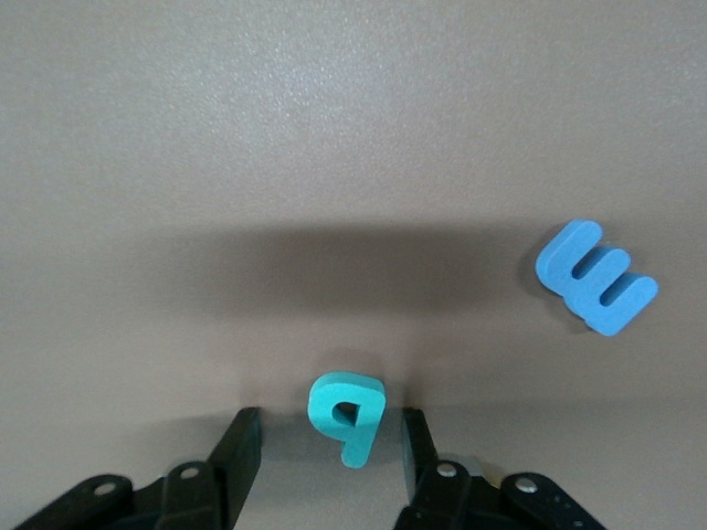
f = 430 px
* **3D dist the spot at pixel 667,231 to the spot at pixel 386,513:** 14.2 cm
* **viewer distance to the spot at pixel 667,231:** 14.1 cm
* **the spot at pixel 188,229 to the spot at pixel 685,210 dist:** 16.3 cm
* **straight-line distance the spot at pixel 302,334 to the spot at pixel 600,367:** 10.6 cm
